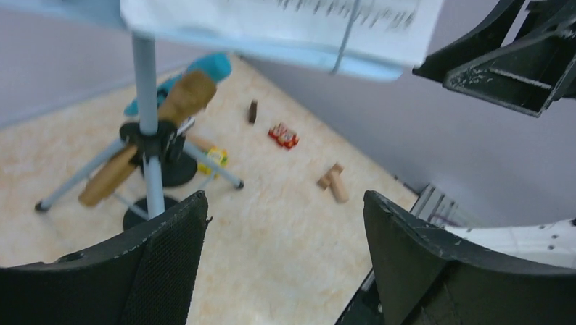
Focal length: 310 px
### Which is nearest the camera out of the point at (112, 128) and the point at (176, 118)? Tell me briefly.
The point at (176, 118) is closest.

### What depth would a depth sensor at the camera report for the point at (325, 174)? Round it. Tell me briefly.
Roughly 77 centimeters from the viewpoint.

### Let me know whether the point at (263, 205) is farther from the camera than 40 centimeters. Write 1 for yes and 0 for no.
1

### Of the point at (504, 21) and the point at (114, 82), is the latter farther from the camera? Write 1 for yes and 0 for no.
1

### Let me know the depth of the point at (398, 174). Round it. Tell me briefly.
Maybe 90 centimeters.

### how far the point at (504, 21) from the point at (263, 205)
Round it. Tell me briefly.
approx 51 centimeters

